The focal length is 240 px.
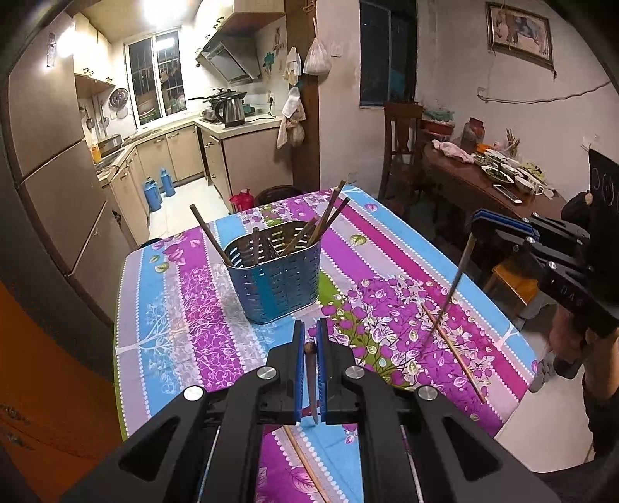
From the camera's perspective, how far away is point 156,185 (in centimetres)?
223.1

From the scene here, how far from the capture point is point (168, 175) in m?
2.406

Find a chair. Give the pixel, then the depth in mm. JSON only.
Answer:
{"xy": [402, 143], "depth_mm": 1765}

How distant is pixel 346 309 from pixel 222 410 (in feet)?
1.255

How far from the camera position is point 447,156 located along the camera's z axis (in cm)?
107.5

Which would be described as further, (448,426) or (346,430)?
(346,430)

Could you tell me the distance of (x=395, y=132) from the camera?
1.698 meters

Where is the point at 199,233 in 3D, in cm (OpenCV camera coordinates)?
(-30.7, -8.4, 61.5)

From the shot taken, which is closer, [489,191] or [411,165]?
[489,191]

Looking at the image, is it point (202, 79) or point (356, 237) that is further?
point (202, 79)

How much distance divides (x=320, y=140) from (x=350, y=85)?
47.5 cm

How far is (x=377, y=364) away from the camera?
1.161 ft

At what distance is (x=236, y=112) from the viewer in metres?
1.409

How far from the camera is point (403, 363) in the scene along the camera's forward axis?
352 millimetres

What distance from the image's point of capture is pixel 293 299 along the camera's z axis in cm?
40.6

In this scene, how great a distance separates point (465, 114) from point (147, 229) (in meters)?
3.109

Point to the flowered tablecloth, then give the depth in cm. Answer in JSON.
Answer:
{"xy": [186, 309], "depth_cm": 43.3}

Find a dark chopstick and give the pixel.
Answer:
(310, 371)

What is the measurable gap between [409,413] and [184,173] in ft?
10.670

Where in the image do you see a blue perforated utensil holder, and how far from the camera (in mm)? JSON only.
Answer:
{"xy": [275, 282], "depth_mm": 357}

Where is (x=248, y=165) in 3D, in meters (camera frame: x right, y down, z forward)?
(-0.436, -0.713, 1.598)

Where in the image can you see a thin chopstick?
(453, 286)
